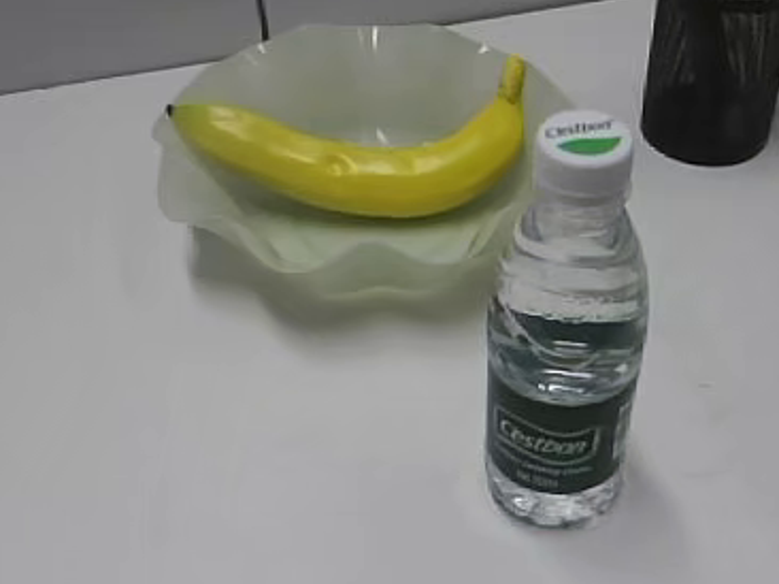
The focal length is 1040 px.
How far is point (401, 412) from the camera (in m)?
0.472
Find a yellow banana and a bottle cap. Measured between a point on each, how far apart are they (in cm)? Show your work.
Yellow banana: at (341, 175), depth ≈ 53.3 cm
Bottle cap: at (582, 143), depth ≈ 32.1 cm
Offset in the image plane ≈ 11.8 cm
Depth offset = 53.3 − 32.1 = 21.2 cm
Total distance = √(offset in the image plane² + depth offset²) = √(11.8² + 21.2²) = 24.3 cm
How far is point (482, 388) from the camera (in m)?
0.484
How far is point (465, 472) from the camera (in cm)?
45.0
